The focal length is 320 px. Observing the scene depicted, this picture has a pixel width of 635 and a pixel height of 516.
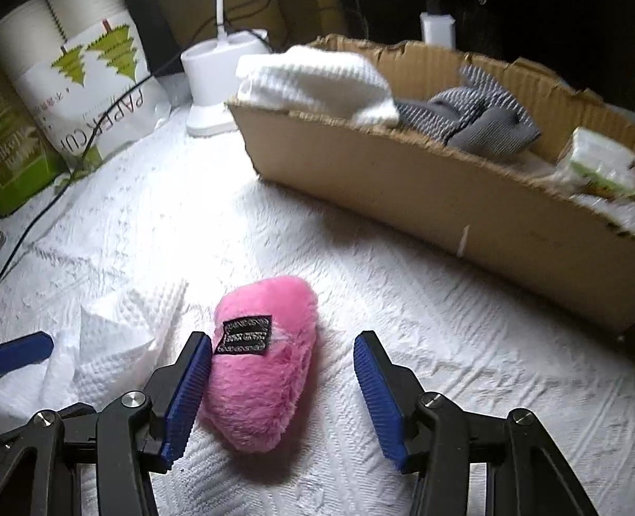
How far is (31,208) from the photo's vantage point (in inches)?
10.16

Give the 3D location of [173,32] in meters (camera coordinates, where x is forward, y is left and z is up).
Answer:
(0.370, 0.210, 0.347)

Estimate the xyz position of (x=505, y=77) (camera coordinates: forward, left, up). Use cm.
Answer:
(16.6, -13.1, 11.9)

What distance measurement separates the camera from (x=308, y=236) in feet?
0.604

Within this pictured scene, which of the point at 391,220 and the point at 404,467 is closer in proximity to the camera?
the point at 404,467

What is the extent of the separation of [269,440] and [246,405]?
0.054 feet

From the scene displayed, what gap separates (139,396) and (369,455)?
90 mm

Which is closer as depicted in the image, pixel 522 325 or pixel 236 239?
pixel 522 325

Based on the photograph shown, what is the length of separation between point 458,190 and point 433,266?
0.166 ft

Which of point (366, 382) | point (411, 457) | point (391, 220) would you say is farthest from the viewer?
point (391, 220)

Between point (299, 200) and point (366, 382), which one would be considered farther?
point (299, 200)

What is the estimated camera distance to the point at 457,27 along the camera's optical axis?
21.3cm

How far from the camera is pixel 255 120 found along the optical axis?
0.529 ft

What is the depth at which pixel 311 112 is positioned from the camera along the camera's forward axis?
0.498 ft

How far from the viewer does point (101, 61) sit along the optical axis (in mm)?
215

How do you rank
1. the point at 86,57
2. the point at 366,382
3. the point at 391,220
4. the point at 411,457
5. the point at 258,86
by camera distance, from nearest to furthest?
the point at 411,457
the point at 366,382
the point at 258,86
the point at 391,220
the point at 86,57

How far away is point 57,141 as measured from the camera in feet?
0.781

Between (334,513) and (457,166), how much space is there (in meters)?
0.141

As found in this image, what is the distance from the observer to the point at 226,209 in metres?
0.207

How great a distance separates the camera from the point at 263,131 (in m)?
0.168

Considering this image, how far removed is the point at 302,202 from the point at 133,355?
133 millimetres

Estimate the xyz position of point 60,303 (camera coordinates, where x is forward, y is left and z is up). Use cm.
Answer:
(17.3, 18.0, -3.4)

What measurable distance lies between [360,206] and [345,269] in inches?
1.49
